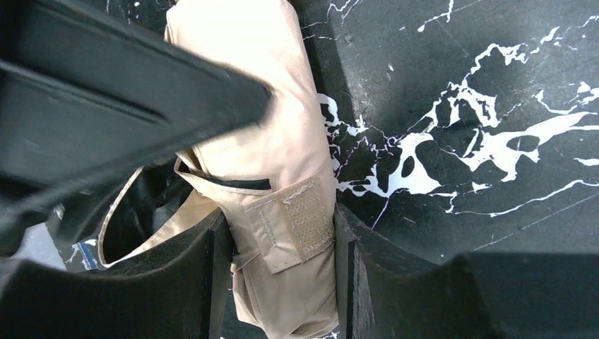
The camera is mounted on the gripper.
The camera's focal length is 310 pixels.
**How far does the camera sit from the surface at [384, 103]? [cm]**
13.2 centimetres

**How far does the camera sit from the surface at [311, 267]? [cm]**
12.1 centimetres

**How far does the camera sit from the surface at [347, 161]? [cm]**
14.7 centimetres

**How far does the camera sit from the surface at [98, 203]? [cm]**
14.9 centimetres

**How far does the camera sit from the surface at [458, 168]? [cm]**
12.6 centimetres

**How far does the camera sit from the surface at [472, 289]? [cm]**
3.5 centimetres

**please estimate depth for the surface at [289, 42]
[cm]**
11.0 centimetres

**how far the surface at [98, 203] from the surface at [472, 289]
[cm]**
16.4 centimetres

